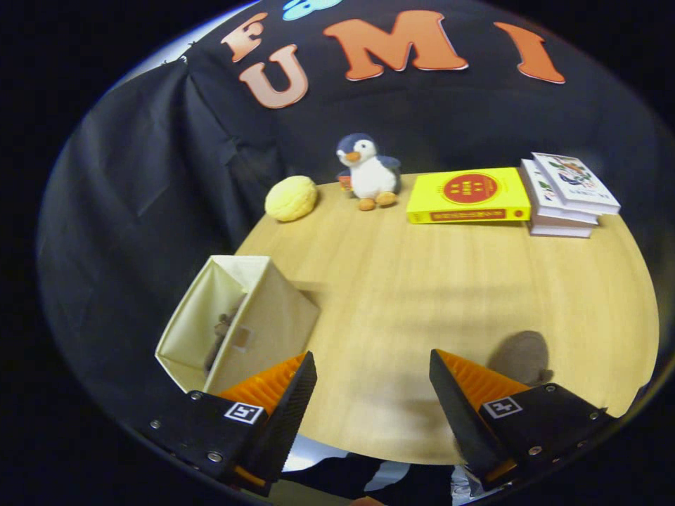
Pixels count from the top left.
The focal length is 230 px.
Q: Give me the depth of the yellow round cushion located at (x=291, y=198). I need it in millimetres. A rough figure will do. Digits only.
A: 637
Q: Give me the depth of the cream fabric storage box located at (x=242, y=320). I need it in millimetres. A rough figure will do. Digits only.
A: 253
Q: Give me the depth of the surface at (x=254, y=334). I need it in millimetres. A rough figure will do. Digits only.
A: 269
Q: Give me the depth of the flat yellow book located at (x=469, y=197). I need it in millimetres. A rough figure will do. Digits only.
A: 413
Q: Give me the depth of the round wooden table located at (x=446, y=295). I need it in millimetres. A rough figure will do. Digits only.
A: 345
